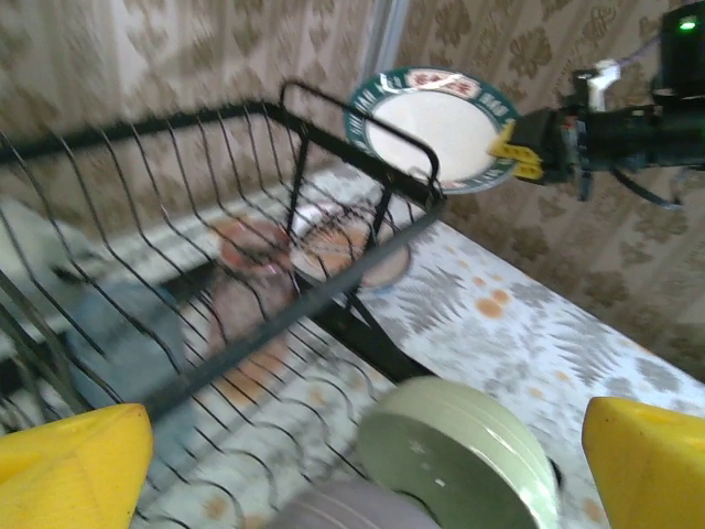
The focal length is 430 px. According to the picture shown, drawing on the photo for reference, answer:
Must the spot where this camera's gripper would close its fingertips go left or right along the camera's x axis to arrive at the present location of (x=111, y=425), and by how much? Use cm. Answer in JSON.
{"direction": "left", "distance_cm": 4.9}

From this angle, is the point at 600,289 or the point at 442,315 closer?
the point at 442,315

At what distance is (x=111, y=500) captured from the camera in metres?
0.082

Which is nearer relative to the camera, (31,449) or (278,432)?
(31,449)

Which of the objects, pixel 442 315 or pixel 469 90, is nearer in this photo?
pixel 469 90

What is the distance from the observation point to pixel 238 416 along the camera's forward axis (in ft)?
1.362

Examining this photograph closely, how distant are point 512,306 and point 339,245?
0.274 metres

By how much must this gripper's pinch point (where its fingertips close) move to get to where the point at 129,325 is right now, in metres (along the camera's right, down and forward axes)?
(-0.137, 0.002, 0.161)

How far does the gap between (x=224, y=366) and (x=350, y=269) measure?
0.088 metres

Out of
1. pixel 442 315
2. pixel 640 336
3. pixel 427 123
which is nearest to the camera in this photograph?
pixel 427 123

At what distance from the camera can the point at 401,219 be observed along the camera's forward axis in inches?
29.78

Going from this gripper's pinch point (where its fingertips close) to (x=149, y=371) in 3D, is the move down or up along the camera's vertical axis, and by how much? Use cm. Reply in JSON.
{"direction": "down", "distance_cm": 3.3}

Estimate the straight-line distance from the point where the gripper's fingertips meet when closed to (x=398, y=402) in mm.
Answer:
220

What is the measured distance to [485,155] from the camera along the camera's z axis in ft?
1.526

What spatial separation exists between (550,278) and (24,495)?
79.3 cm

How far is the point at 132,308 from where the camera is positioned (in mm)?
261

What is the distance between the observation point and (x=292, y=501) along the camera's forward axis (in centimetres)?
25.2

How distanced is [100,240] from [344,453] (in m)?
0.421

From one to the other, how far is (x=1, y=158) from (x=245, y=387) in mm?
284

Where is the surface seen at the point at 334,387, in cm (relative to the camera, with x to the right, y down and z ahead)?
(-2.4, 13.2, 46.4)

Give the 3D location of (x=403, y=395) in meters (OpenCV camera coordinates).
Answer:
(0.034, 0.093, 0.306)

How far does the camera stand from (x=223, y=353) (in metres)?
0.173

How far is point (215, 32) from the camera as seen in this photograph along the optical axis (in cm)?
54.5

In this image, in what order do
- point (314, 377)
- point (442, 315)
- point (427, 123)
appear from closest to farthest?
point (314, 377) < point (427, 123) < point (442, 315)

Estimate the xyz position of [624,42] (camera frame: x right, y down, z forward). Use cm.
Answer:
(35.5, -29.5, 56.3)

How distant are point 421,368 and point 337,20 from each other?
572mm

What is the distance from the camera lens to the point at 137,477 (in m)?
0.091
